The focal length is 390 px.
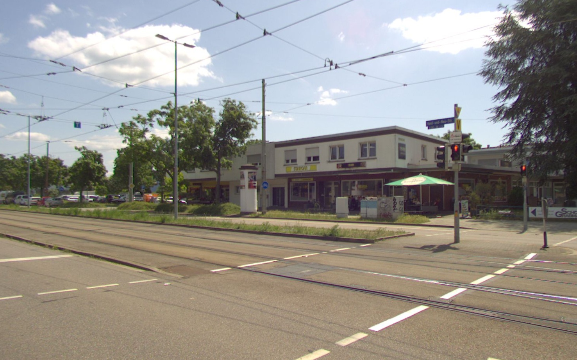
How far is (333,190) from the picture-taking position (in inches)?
1524

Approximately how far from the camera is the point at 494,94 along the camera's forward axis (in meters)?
29.5

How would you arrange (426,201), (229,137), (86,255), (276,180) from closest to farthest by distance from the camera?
(86,255) → (426,201) → (229,137) → (276,180)

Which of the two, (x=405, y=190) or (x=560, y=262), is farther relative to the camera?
(x=405, y=190)

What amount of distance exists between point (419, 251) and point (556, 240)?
678cm

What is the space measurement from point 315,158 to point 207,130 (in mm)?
10571

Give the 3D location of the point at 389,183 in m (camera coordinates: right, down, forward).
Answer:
(8.86, 0.33, 33.81)

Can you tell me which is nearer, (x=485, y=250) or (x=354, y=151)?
(x=485, y=250)

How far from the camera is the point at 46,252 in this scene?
1132 cm

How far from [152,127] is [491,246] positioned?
3754 cm

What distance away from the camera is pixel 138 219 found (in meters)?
23.8

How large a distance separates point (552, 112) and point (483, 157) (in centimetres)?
1519

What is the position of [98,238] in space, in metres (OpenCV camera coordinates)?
(-7.18, 2.15, 15.02)

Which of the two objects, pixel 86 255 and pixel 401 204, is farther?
pixel 401 204

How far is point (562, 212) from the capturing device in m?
21.2

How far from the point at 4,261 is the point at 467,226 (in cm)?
1974

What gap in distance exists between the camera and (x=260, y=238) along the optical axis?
14544mm

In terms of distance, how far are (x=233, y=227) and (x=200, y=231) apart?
1.46m

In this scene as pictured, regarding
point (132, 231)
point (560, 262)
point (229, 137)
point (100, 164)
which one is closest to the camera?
point (560, 262)

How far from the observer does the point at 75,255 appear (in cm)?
1044

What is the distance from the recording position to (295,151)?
38.7 metres

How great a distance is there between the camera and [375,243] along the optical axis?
12358 mm

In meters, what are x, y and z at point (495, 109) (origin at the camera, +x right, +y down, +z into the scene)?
(16.32, -5.42, 30.04)
